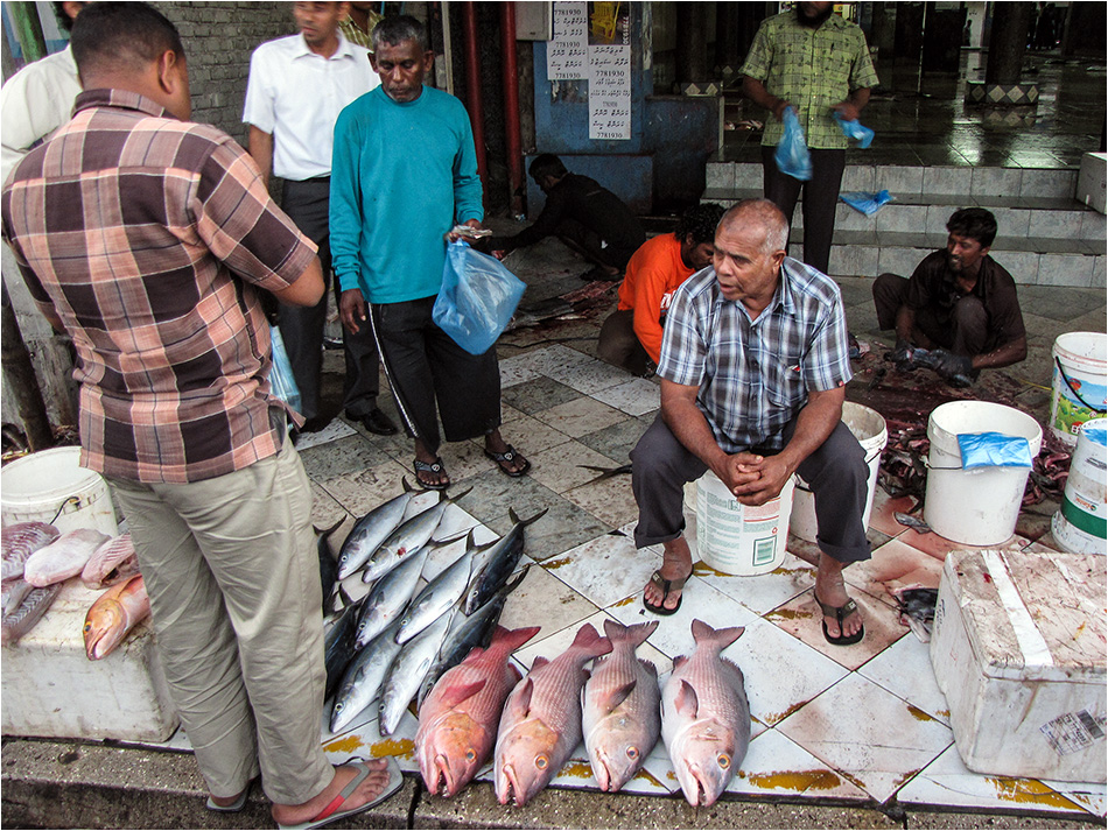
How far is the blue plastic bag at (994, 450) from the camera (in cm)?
340.2
